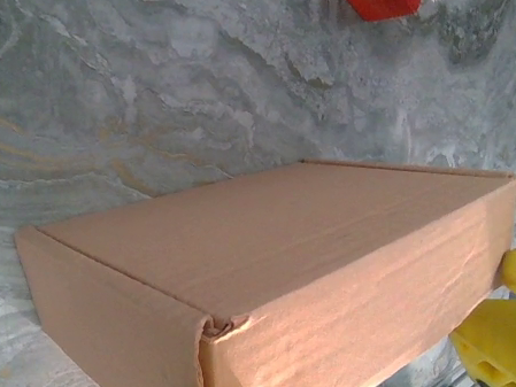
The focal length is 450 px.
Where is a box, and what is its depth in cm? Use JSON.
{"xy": [291, 283], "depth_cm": 9.4}
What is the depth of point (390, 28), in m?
0.26
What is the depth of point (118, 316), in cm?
10.5
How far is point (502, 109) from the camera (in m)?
0.39
